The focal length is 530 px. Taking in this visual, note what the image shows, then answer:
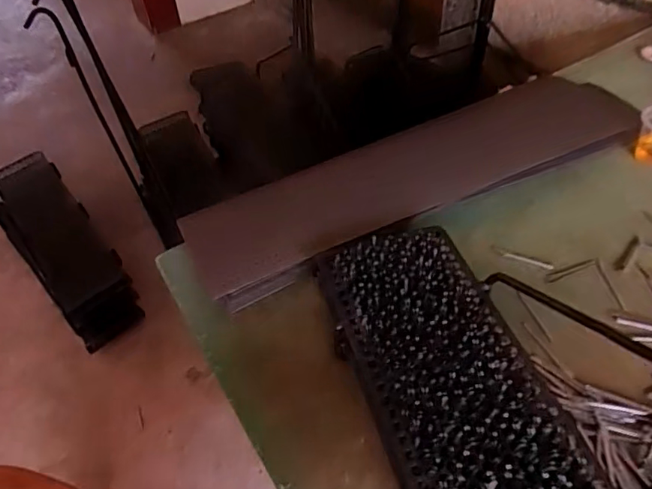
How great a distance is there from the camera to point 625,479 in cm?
47.1

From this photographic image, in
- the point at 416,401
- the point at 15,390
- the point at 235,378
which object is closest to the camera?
the point at 416,401

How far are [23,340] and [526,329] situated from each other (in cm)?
115.9

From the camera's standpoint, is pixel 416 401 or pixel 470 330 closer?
pixel 416 401

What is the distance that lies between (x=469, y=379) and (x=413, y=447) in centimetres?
7.2

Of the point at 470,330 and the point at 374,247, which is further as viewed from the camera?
the point at 374,247

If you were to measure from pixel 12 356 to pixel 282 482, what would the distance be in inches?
40.16

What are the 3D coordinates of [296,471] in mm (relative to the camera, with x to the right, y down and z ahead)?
(-28, 202, 479)

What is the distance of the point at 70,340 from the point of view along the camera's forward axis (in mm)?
1255

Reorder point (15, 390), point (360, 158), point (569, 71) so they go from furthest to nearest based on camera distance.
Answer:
point (15, 390) > point (569, 71) > point (360, 158)

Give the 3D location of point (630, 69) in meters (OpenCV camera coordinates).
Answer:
(0.518, -0.301, 0.934)

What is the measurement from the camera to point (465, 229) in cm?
67.2

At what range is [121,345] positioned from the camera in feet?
4.084

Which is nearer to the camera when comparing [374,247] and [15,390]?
[374,247]

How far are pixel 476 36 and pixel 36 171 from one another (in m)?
1.200

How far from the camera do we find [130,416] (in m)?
1.166

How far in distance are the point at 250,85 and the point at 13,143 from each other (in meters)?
0.982

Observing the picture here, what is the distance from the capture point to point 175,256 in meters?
0.646

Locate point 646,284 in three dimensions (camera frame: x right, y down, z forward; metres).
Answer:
(0.355, 0.044, 0.618)

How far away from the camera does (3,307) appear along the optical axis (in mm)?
1281

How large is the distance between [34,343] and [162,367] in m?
0.328

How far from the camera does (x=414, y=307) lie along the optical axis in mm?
501

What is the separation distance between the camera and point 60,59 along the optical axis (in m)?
2.137
